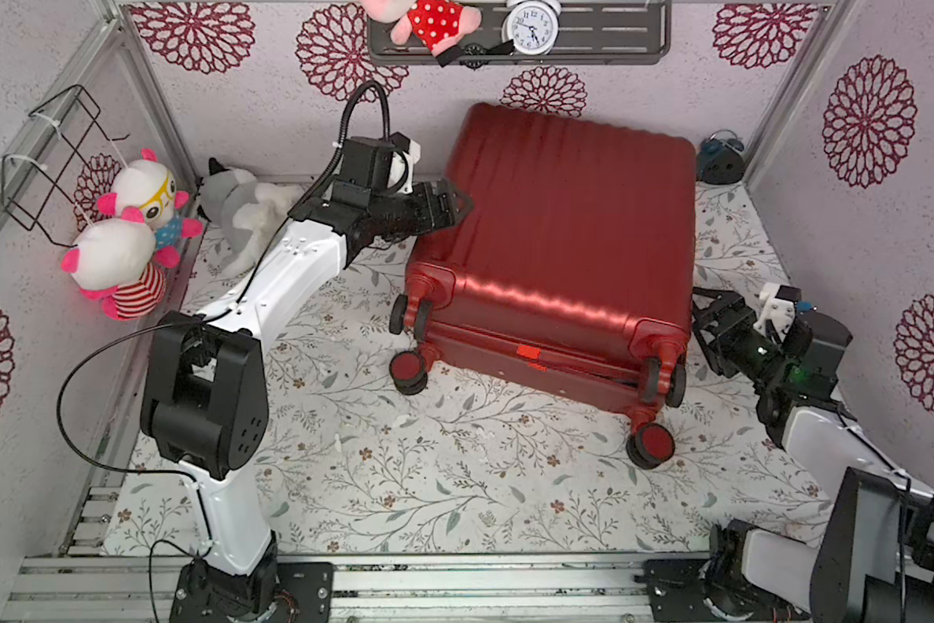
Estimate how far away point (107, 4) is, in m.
0.940
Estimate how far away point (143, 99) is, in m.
1.077
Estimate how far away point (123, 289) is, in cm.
92.4
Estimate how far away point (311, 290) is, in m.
0.597
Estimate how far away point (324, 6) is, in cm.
99.3
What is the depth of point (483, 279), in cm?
78.7
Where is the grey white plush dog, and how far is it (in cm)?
(232, 199), 107.6 cm
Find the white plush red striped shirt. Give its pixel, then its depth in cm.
(109, 259), 86.7 cm
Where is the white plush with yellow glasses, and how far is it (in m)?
(143, 191), 0.952 m
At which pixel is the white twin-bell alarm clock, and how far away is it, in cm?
(533, 14), 92.1 cm
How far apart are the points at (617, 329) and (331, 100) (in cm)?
68.9
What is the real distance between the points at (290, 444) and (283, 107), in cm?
62.7
